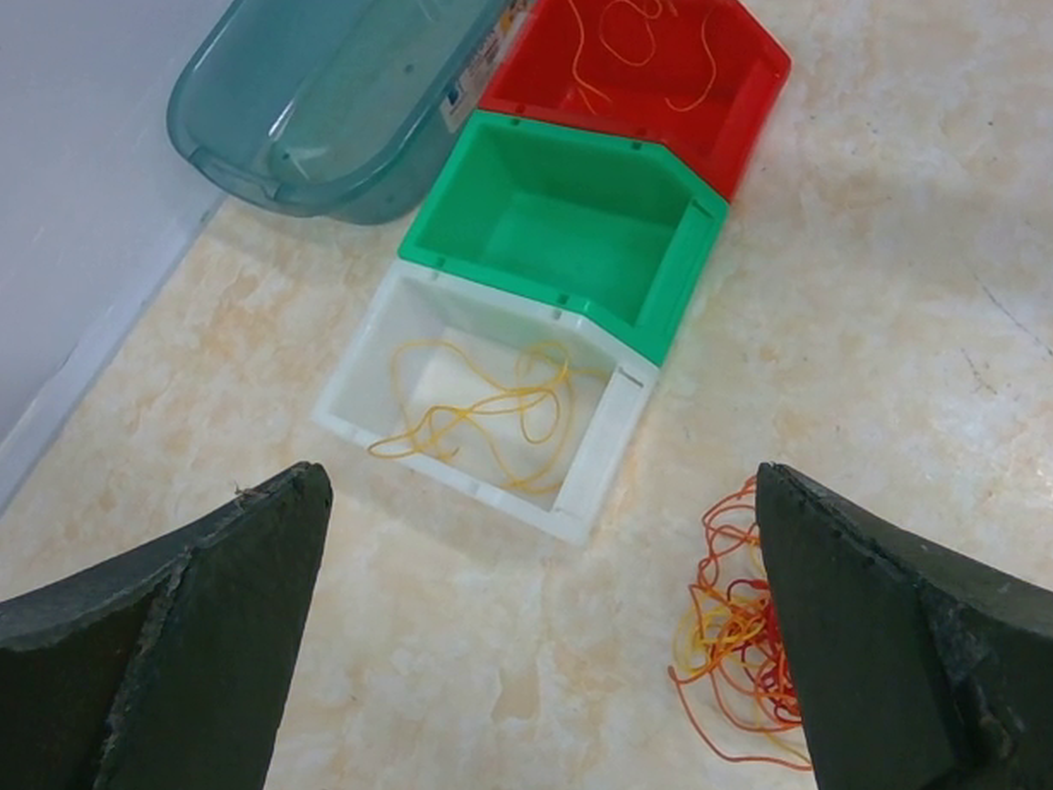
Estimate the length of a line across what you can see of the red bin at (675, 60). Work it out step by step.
True size ≈ 18.2 cm
Opposite edges: (527, 22), (768, 112)
Apparent size = √((768 - 527)² + (112 - 22)²) = 257 px
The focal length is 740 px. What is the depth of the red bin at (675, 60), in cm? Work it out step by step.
Depth = focal length · true size / apparent size = 740 · 18.2 / 257 = 52.4 cm
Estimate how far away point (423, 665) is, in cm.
46.5
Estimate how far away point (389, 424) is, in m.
0.517
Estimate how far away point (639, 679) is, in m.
0.426
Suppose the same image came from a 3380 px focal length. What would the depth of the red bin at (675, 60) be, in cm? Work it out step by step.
Depth = focal length · true size / apparent size = 3380 · 18.2 / 257 = 239.4 cm
